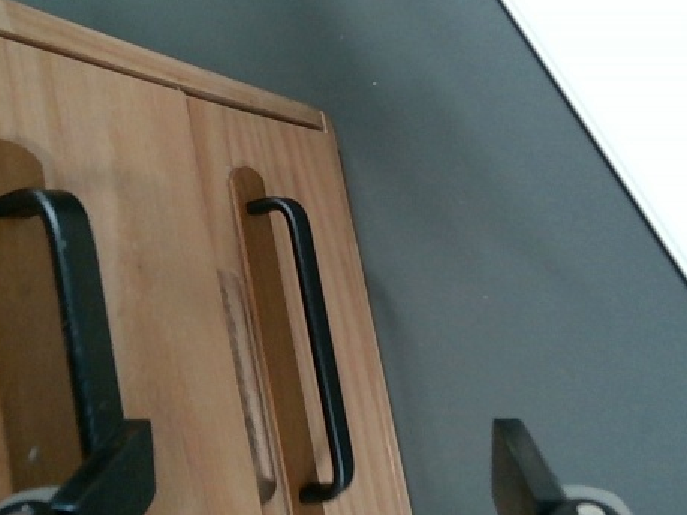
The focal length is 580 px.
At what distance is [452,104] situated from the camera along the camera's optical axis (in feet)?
1.331

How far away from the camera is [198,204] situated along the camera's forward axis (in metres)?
0.284

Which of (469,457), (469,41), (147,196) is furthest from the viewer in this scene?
(469,457)

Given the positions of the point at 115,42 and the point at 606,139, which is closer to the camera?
the point at 115,42

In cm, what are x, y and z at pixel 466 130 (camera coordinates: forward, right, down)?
(40.3, 8.7, -9.0)

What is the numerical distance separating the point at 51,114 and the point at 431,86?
0.886 feet

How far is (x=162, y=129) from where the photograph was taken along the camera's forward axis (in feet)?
0.891

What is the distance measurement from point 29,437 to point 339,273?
252 mm

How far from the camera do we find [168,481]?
0.768 feet

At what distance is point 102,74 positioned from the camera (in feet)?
0.807

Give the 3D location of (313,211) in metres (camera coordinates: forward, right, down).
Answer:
(0.394, -0.020, -0.032)

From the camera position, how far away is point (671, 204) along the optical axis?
346 millimetres

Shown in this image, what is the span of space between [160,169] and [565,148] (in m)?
0.256

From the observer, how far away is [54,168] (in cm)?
21.5

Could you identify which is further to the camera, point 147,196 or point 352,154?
point 352,154

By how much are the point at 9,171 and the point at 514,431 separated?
18.1 cm

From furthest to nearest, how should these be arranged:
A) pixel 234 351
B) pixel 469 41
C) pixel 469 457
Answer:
pixel 469 457 → pixel 469 41 → pixel 234 351

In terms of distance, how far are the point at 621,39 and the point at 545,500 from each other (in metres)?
0.335

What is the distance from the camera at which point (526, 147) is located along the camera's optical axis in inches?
15.14

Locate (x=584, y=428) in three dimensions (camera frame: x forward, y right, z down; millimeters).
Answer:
(384, 160, 114)

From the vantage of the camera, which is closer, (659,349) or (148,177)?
(148,177)

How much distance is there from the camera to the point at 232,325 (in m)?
0.294

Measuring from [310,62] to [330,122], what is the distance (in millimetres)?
53
